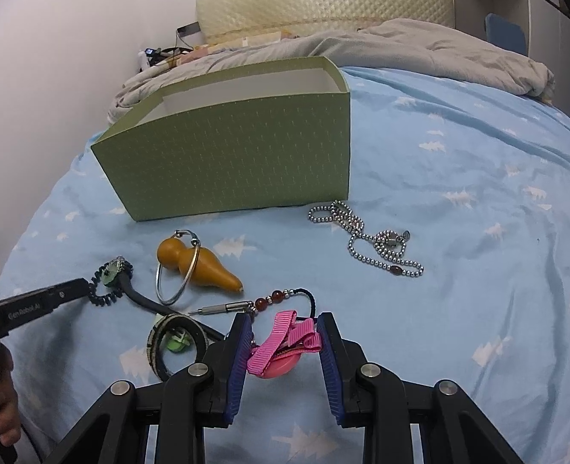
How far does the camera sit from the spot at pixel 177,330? 15.5 cm.
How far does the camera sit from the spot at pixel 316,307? 17.0 cm.
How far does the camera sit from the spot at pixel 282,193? 23.8 cm.
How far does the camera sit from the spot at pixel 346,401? 6.3 cm.
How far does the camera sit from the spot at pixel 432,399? 5.9 cm.
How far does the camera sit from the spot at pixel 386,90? 46.1 cm.
